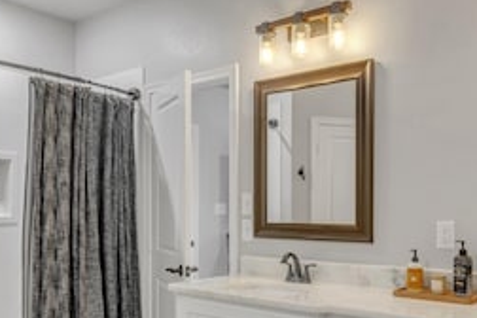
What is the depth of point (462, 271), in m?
2.088
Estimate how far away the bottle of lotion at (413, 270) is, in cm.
224.4
